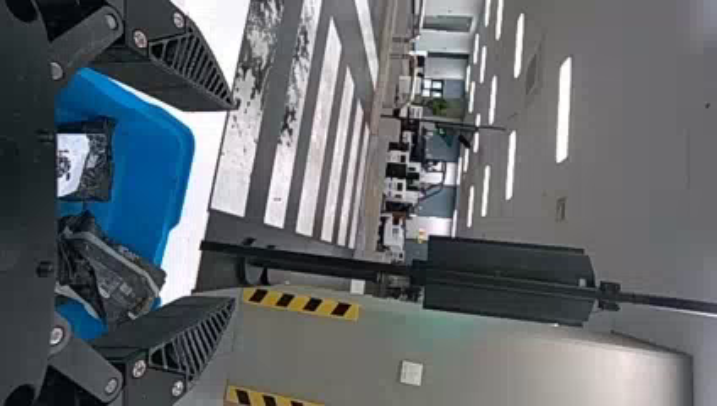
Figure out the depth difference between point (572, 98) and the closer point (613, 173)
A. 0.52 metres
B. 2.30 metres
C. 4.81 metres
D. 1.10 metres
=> D. 1.10 metres
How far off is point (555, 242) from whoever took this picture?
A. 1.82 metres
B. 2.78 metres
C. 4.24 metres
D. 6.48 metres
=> C. 4.24 metres
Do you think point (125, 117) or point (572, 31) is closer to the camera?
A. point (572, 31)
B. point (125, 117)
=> B. point (125, 117)
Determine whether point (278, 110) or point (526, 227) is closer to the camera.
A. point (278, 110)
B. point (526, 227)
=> A. point (278, 110)
